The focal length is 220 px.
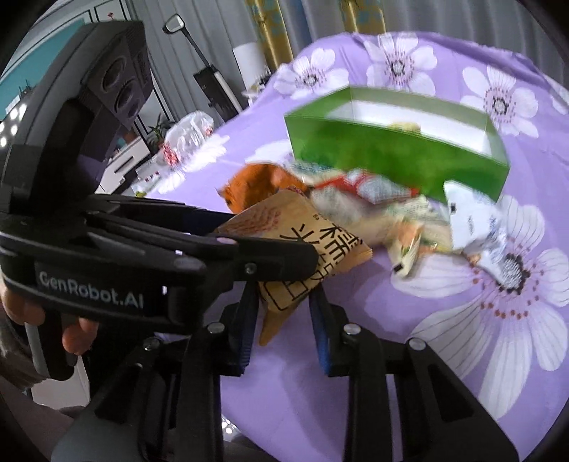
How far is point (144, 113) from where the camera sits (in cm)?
169.6

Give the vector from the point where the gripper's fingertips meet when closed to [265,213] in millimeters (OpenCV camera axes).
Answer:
(-13, -48, 3)

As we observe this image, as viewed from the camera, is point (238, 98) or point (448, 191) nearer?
point (448, 191)

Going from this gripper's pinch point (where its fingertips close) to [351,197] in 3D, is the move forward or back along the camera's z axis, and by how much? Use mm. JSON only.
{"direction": "forward", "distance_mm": 62}

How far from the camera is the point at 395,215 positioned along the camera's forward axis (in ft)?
0.558

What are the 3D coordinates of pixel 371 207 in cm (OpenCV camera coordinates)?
(7.1, -2.1, 17.1)

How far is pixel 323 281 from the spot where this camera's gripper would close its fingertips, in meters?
0.051

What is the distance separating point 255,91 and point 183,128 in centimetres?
31.8

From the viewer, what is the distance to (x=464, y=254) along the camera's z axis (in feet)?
0.477

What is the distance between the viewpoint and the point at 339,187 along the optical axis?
8.26 inches

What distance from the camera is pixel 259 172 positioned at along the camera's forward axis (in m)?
0.224

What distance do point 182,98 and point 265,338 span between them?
230.1 centimetres

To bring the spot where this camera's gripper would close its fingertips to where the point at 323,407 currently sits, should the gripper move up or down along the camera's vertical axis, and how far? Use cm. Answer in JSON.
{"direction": "down", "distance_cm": 7.6}

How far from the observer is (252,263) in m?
0.078

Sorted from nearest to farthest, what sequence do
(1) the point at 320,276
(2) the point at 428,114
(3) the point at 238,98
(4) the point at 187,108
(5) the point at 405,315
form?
(1) the point at 320,276, (5) the point at 405,315, (2) the point at 428,114, (3) the point at 238,98, (4) the point at 187,108

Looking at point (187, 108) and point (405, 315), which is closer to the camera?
point (405, 315)

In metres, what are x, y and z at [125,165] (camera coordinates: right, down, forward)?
(-1.506, -0.625, 1.566)

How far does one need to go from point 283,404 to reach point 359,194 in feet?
0.592

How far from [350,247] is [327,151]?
0.181 m

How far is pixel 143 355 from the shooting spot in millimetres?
55

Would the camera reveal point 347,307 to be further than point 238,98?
No

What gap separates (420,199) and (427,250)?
5.8 cm

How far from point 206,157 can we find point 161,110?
2.215 m

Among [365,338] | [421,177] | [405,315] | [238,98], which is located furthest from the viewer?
[238,98]

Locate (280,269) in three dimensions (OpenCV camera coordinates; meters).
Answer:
(-0.002, 0.015, 0.084)

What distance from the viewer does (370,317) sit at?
5.52 inches

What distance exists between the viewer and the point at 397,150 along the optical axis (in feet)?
0.618
